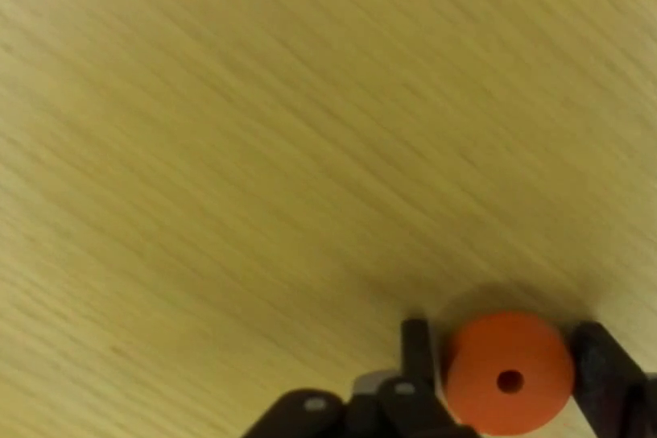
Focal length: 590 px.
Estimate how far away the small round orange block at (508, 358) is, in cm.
16.5
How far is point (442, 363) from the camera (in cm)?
16.6
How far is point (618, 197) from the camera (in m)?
0.15
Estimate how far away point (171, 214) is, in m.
0.15
